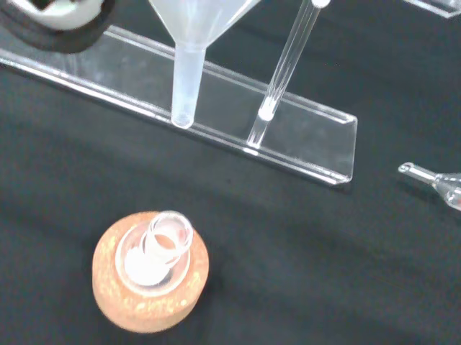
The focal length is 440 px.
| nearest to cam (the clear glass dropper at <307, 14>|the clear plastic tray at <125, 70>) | clear glass dropper |
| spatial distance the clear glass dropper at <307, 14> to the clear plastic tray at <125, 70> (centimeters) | 19 |
